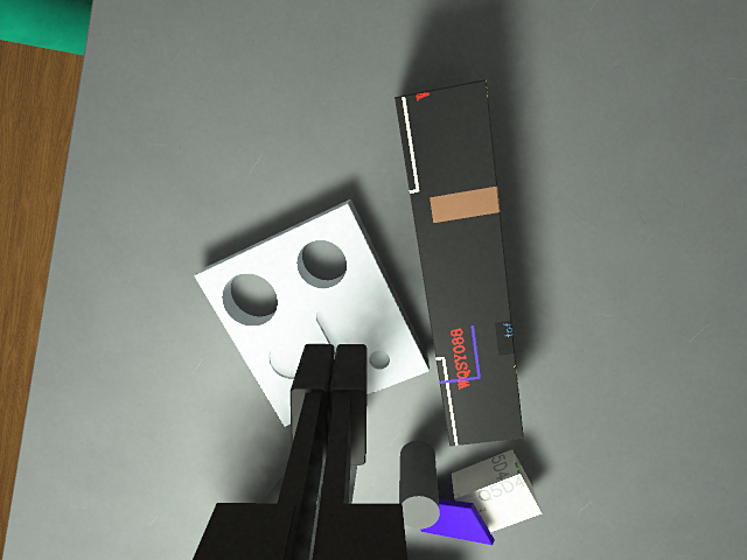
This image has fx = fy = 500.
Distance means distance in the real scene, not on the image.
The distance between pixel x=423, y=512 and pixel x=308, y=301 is 179 mm.
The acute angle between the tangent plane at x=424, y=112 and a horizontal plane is 0 deg.
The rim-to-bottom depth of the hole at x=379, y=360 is 6 mm.
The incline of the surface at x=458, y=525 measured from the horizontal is 33 deg.
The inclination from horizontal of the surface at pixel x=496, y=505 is 0 deg.
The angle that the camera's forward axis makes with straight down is 19 deg.
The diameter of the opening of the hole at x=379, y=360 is 16 mm.
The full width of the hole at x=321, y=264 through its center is 37 mm.
